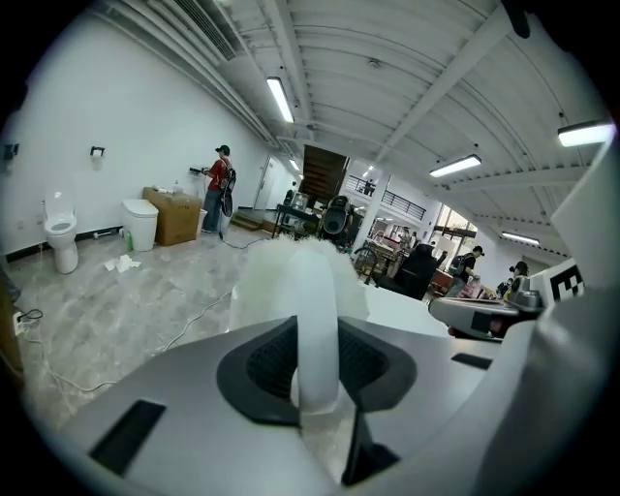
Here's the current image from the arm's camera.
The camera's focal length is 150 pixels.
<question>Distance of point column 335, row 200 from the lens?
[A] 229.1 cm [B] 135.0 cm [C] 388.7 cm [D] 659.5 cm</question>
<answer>A</answer>
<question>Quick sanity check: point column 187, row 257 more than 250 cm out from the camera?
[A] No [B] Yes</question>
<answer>A</answer>
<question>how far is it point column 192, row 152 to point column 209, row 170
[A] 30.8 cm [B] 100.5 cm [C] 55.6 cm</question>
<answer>C</answer>
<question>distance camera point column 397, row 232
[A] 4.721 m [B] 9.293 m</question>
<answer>A</answer>
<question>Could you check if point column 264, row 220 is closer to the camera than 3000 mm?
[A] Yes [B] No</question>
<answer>B</answer>
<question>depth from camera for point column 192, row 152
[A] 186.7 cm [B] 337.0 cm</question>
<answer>A</answer>
